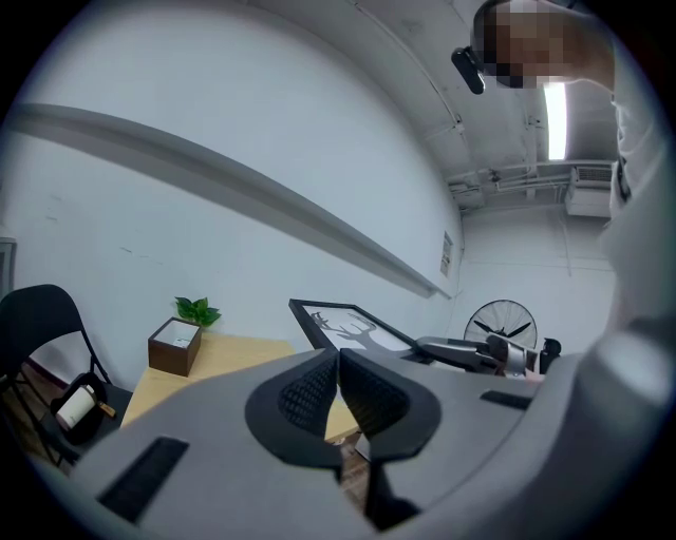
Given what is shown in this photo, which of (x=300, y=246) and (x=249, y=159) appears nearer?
(x=249, y=159)

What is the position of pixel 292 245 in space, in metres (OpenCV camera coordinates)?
(-0.257, -0.142, 0.881)

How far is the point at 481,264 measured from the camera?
84.52 inches

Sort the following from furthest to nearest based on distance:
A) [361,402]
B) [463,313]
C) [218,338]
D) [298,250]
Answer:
1. [463,313]
2. [298,250]
3. [218,338]
4. [361,402]

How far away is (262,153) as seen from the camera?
1.921 feet

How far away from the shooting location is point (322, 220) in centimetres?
97.8

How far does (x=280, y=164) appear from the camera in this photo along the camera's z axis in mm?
640

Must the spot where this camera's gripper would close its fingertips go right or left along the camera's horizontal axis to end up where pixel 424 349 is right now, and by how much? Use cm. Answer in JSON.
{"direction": "right", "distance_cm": 10.5}

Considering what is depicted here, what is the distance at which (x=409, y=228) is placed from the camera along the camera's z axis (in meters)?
1.311

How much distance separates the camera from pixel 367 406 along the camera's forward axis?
7.4 cm

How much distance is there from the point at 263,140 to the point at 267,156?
8.9cm

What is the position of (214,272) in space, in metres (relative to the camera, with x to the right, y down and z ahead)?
(-0.586, 0.012, 0.655)

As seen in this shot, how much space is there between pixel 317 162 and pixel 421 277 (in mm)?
1478

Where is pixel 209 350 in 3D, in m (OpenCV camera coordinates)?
(-0.514, 0.326, 0.500)

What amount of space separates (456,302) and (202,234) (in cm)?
321.0

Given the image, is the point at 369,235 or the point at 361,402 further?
the point at 369,235

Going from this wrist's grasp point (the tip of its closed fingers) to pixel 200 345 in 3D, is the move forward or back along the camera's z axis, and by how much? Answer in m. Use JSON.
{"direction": "forward", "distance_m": 0.381}

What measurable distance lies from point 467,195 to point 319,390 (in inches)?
130.80

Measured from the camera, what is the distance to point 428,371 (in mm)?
69

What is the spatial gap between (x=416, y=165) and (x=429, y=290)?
5.185 feet

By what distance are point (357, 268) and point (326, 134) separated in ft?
3.009

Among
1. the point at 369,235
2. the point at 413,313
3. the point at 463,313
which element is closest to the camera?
the point at 369,235

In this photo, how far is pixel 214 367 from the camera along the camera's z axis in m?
0.426

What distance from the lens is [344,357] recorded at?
0.317 feet

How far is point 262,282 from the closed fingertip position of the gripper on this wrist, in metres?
0.795

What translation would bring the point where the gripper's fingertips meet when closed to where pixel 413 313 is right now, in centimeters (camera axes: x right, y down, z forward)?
(90.0, 47.0, 165.0)

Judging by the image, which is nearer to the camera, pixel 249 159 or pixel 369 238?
pixel 249 159
